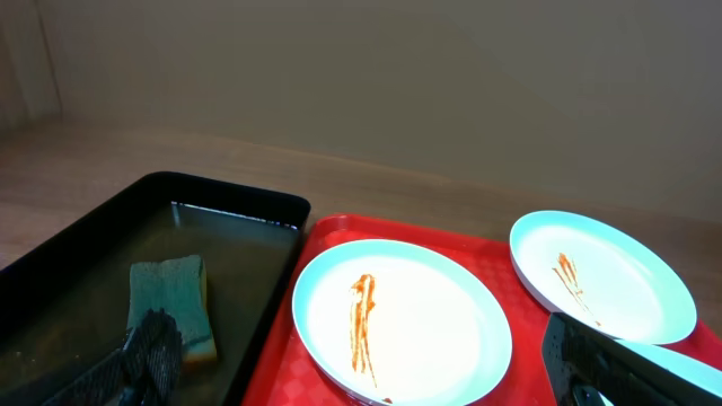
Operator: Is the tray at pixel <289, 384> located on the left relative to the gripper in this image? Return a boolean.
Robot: True
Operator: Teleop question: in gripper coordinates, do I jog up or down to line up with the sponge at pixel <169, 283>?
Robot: Down.
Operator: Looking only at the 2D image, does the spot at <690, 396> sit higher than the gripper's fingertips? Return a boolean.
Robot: False.
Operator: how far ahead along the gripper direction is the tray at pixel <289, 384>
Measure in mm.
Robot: Approx. 103 mm.
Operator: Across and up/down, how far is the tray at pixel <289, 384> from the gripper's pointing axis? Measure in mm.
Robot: Left: 50 mm and down: 153 mm.
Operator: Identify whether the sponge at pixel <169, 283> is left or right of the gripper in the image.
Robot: Left.
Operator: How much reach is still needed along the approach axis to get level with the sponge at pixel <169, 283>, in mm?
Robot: Approx. 149 mm.
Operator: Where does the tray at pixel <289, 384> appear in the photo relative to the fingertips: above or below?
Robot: Below.
